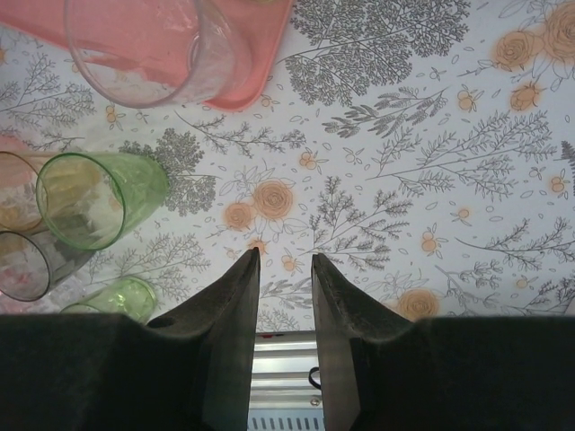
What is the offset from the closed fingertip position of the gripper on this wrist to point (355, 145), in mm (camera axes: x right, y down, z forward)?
(62, -82, 176)

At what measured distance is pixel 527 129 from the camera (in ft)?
0.973

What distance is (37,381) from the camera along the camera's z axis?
31 millimetres

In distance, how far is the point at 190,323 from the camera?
74mm

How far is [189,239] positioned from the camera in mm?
381

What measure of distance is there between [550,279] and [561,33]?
0.693ft

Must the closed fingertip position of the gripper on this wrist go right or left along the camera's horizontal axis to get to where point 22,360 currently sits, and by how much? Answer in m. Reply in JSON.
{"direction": "left", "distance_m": 0.023}

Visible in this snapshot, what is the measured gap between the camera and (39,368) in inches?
1.27

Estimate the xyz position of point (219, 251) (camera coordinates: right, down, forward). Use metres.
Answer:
(-0.075, 0.040, 0.379)

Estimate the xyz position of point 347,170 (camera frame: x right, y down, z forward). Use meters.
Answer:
(0.054, -0.041, 0.332)

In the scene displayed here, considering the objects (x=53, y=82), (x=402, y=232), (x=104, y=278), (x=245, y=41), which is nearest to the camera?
(x=245, y=41)

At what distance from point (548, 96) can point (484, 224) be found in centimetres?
11.7

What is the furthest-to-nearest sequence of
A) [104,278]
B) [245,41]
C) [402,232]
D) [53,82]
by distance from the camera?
[104,278], [53,82], [402,232], [245,41]

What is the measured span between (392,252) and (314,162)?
0.380 feet

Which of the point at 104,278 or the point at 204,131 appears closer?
the point at 204,131

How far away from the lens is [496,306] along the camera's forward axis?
34.2cm

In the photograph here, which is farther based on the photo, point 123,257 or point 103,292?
point 123,257

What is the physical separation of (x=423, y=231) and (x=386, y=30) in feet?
0.593

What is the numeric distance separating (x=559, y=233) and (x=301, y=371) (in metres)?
0.293

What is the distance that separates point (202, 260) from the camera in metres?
0.385

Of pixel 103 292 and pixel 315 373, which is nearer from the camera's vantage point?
pixel 103 292

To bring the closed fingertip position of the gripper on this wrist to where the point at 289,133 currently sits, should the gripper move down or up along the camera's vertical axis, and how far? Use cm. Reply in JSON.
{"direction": "up", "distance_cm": 9.5}

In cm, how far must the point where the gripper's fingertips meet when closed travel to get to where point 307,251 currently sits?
21.4

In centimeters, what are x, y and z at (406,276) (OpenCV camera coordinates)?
(11.6, 6.2, 34.9)

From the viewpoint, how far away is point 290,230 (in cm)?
35.8

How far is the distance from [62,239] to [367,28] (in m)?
0.318

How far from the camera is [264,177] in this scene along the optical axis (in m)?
0.348
